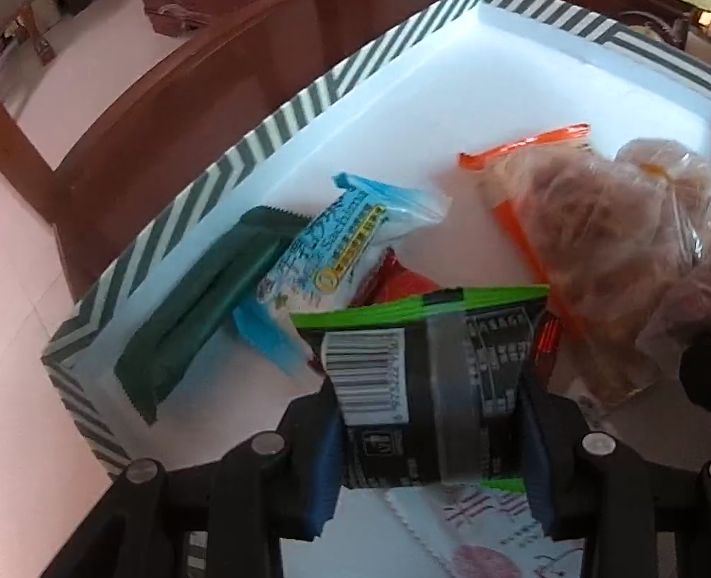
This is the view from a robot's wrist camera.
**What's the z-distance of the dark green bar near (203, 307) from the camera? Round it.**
Approximately 16 cm.

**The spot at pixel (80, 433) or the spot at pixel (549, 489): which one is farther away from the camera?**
The spot at pixel (80, 433) is farther.

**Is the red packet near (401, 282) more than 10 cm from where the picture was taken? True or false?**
true

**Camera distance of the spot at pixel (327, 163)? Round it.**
Estimated at 20 cm.

